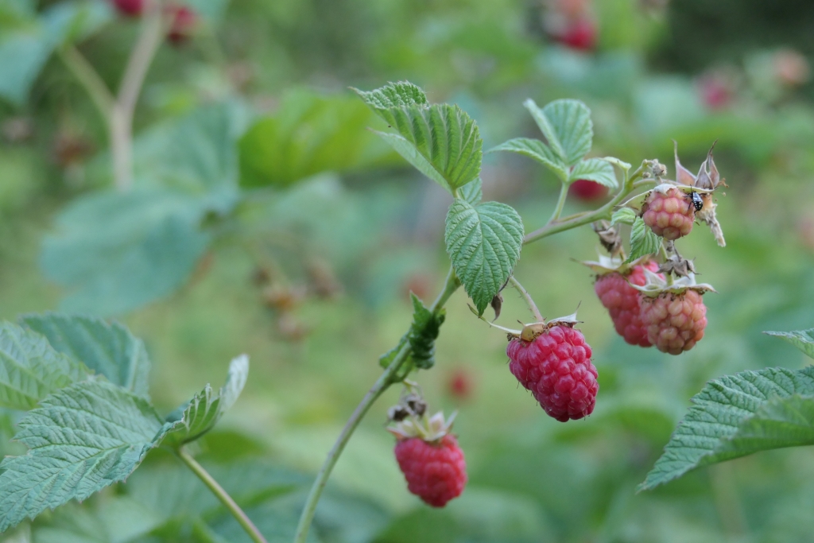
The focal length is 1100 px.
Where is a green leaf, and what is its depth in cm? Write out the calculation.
Pixel: (125, 248)
Endpoints: (46, 274), (207, 207)
Size in the image = √((207 − 46)² + (274 − 207)²) = 174 px
True size ≈ 6.3 cm
Distance from the camera = focal length × true size / size in the image = 1100 × 6.3 / 174 = 39.8 cm
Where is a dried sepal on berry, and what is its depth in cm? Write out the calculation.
Pixel: (423, 427)
Endpoints: (387, 431), (454, 420)
Size in the image = √((454 − 387)² + (431 − 420)²) = 68 px
True size ≈ 1.6 cm
Distance from the camera = focal length × true size / size in the image = 1100 × 1.6 / 68 = 25.9 cm
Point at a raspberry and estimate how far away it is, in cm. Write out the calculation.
Pixel: (556, 371)
Endpoints: (518, 338), (590, 413)
Size in the image = √((590 − 518)² + (413 − 338)²) = 104 px
True size ≈ 2.1 cm
Distance from the camera = focal length × true size / size in the image = 1100 × 2.1 / 104 = 22.2 cm
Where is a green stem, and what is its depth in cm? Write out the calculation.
Pixel: (583, 215)
Endpoints: (524, 244), (641, 175)
Size in the image = √((641 − 524)² + (244 − 175)²) = 136 px
True size ≈ 2.8 cm
Distance from the camera = focal length × true size / size in the image = 1100 × 2.8 / 136 = 22.6 cm
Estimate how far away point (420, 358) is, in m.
0.224
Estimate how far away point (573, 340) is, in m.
0.229
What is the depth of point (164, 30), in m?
0.522
